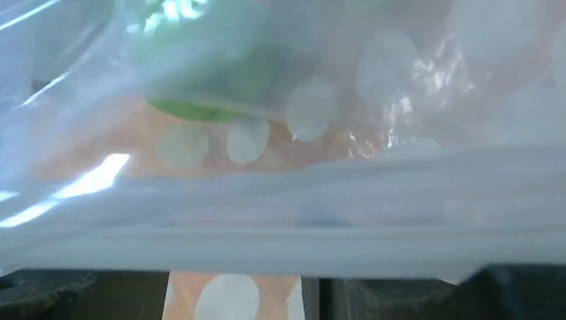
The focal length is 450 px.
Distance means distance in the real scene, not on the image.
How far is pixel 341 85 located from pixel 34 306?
14.7 centimetres

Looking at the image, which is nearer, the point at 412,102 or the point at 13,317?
the point at 13,317

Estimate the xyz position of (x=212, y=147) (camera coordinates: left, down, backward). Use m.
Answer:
(0.036, -0.006, -0.226)

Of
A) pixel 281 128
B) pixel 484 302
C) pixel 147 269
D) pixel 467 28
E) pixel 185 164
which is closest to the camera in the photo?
pixel 484 302

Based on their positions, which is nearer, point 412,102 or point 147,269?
point 147,269

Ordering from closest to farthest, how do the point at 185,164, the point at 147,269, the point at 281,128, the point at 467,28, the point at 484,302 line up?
1. the point at 484,302
2. the point at 147,269
3. the point at 467,28
4. the point at 281,128
5. the point at 185,164

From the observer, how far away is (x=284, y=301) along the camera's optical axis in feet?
0.646

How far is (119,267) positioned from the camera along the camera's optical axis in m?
0.088

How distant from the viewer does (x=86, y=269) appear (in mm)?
81

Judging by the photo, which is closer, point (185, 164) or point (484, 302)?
point (484, 302)

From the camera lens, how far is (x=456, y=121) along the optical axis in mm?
151

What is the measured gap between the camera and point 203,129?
0.227 metres

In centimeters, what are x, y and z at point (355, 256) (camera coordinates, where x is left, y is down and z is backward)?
(-1.4, 1.9, -9.2)

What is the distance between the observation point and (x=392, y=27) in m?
0.169

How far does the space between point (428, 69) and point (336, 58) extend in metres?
0.040

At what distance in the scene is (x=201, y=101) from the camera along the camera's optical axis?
0.223 m

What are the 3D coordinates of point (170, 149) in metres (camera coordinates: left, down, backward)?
(0.060, -0.006, -0.237)

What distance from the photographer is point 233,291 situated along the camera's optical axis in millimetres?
219

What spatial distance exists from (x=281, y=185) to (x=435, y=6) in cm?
8.9

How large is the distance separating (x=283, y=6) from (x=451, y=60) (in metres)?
0.079

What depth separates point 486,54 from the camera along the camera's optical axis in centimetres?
14.6

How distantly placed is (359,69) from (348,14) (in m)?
0.024
